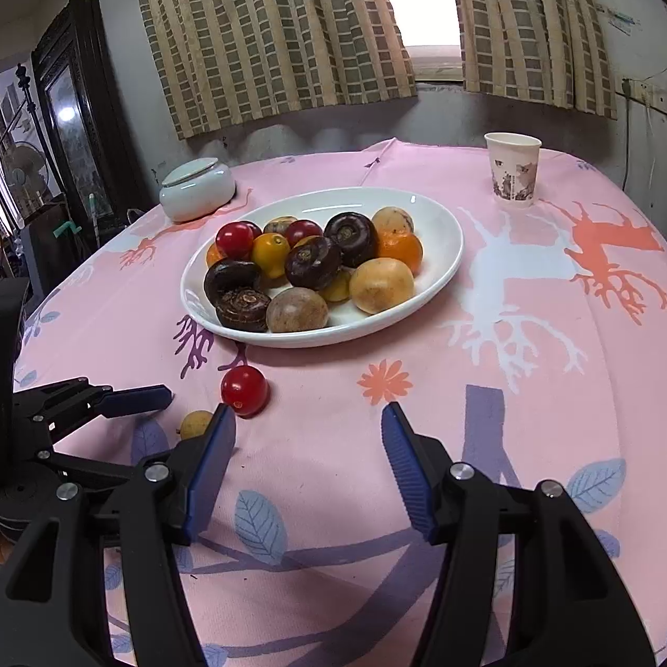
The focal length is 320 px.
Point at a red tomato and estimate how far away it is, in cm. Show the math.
Position in the image: (245, 389)
Opposite edges: (226, 373), (263, 406)
Span in pixels = √((263 − 226)² + (406 − 373)²) = 50 px
Physical span ≈ 3.0 cm
Distance = focal length × physical span ÷ span in pixels = 320 × 3.0 ÷ 50 = 19.2 cm
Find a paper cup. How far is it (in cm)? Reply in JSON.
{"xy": [513, 153], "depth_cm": 25.9}
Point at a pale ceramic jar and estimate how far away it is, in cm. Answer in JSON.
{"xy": [199, 186], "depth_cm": 46.2}
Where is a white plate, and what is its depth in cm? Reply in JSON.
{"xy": [437, 228], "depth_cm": 26.7}
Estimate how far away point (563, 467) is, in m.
0.114
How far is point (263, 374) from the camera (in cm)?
19.7
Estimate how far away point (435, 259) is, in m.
0.247
